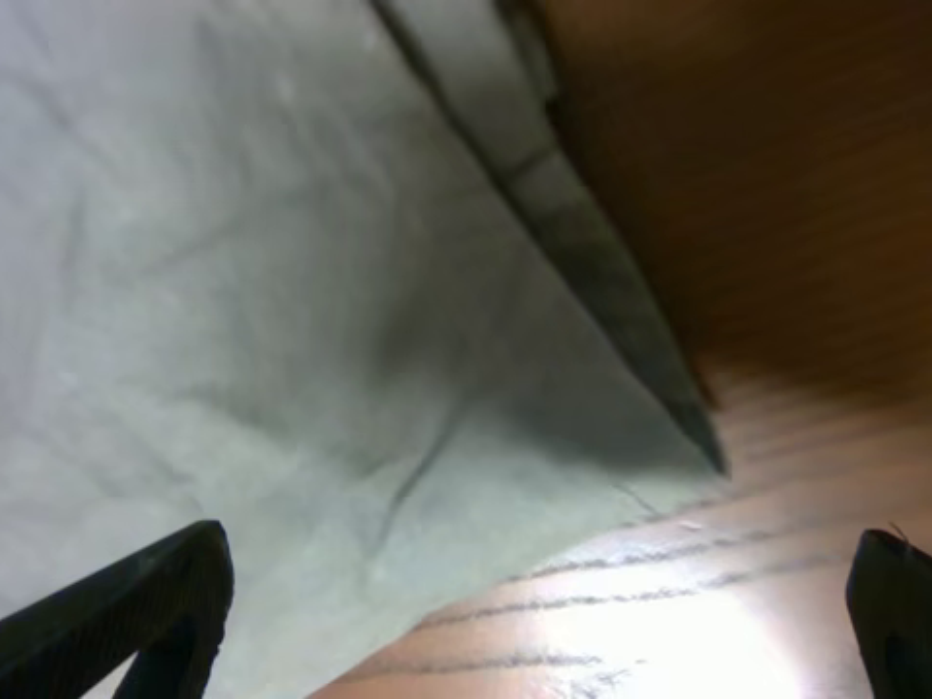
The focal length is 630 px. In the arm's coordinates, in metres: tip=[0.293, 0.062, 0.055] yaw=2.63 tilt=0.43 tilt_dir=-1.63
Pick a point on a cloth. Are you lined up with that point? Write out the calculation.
Cloth: pixel (266, 338)
Spot straight below the gripper: (593, 471)
Offset right in the image ≈ -0.092 m
Offset up in the image ≈ 0.033 m
Image right, in the arm's axes = (cos(yaw), sin(yaw)) = (cos(2.63), sin(2.63)) = (-0.872, 0.490)
Image up, in the arm's axes = (-sin(yaw), cos(yaw)) = (-0.490, -0.872)
Move = offset right × image right + offset up × image up = -0.092 × (-0.872, 0.490) + 0.033 × (-0.490, -0.872) = (0.064, -0.074) m
Target = tip + move = (0.293, 0.062) + (0.064, -0.074) = (0.357, -0.012) m
Distance to move = √(0.064² + (-0.074)²) = 0.098 m
Lined up (within 0.02 m)? 0.098 ≥ 0.02, so no
